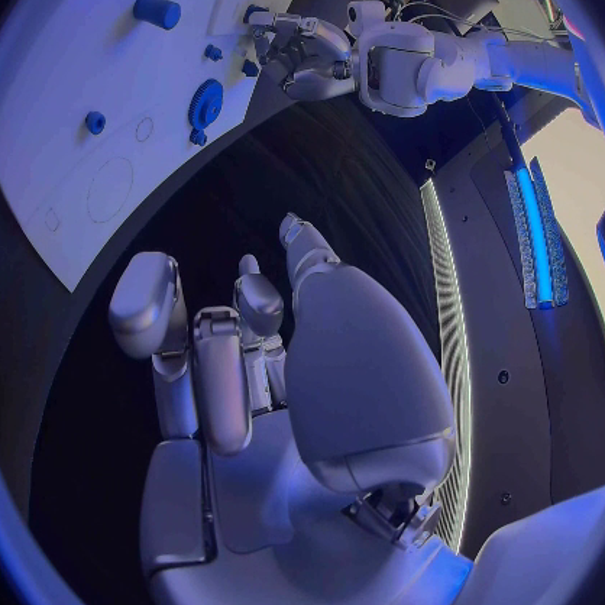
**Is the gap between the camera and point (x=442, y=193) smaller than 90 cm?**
no

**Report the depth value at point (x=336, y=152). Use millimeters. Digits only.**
1213

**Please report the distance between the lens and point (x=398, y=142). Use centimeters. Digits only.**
213.1

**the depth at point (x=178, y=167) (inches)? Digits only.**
9.2

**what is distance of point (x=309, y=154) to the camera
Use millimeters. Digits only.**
996

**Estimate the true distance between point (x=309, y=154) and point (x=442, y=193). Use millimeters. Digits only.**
1962

